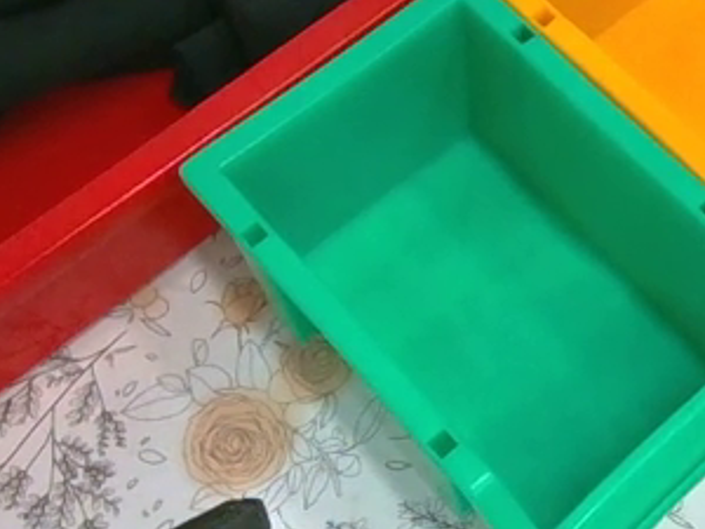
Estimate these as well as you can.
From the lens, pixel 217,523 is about 136 millimeters away.
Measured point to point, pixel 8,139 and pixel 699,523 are 308 millimeters apart.
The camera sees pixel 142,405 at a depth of 392 millimeters.
